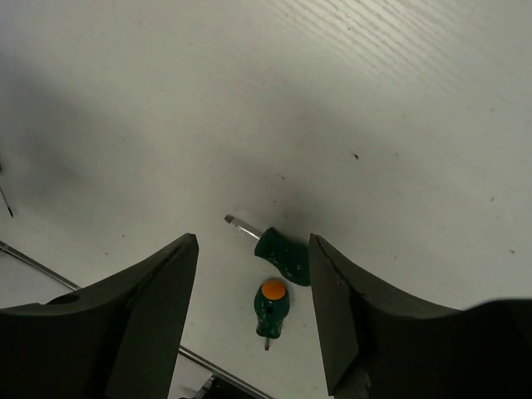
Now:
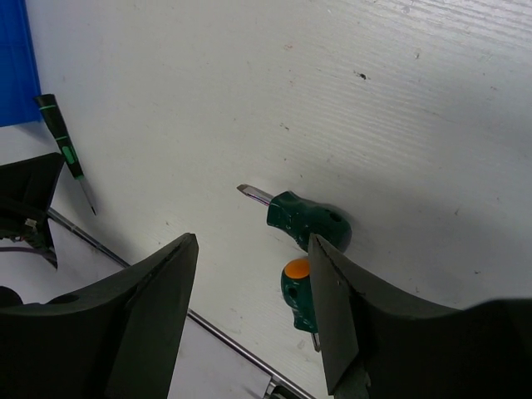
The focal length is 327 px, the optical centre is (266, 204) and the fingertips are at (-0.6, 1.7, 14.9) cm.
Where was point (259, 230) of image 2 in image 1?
[233, 253]
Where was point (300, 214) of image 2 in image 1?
[288, 250]
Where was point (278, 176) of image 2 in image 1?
[264, 213]
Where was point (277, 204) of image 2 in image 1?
[267, 238]
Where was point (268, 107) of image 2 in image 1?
[269, 158]
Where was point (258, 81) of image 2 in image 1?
[267, 135]
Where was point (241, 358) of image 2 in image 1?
[183, 358]
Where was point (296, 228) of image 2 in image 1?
[283, 261]
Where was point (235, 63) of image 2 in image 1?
[247, 114]
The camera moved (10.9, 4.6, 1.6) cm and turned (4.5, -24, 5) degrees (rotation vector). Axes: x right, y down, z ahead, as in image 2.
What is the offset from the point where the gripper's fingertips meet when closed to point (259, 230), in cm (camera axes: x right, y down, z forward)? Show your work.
Match in image 1: (233, 253)
Lens distortion: small
Without the rotation = (233, 253) rotated by (-4.5, 24, -5) degrees = (380, 280)
Parallax in x = 380 - 259 = 121 px
Pixels from centre = 380 - 266 = 114 px
Depth = (focal length · move right - pixels from centre · move ahead) / parallax = (327 · 10.9 - 114 · 1.6) / 121 = (3564.3 - 182.4) / 121 = 3381.9 / 121 = 27.9 cm
Right of the camera = (x - centre x) · depth / focal length = (259 - 266) · 27.9 / 327 = -0.6 cm
Down from the camera = (y - centre y) · depth / focal length = (230 - 204) · 27.9 / 327 = 2.2 cm
From the fingertips = (right, down, depth) - fingertips = (-0.6, 2.2, 27.9) - (-0.6, 1.7, 14.9) = (0.0, 0.5, 13.0) cm
Between the fingers? no
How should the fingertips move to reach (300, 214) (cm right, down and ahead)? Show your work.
Match in image 1: (288, 250)
Lens distortion: small
Without the rotation = (288, 250) rotated by (-4.5, 24, -5) degrees = (446, 276)
Parallax in x = 446 - 300 = 146 px
Pixels from centre = 446 - 266 = 180 px
Depth = (focal length · move right - pixels from centre · move ahead) / parallax = (327 · 10.9 - 180 · 1.6) / 146 = (3564.3 - 288) / 146 = 3276.3 / 146 = 22.4 cm
Right of the camera = (x - centre x) · depth / focal length = (300 - 266) · 22.4 / 327 = 2.3 cm
Down from the camera = (y - centre y) · depth / focal length = (214 - 204) · 22.4 / 327 = 0.7 cm
From the fingertips = (right, down, depth) - fingertips = (2.3, 0.7, 22.4) - (-0.6, 1.7, 14.9) = (2.9, -1.0, 7.5) cm
Between the fingers? no
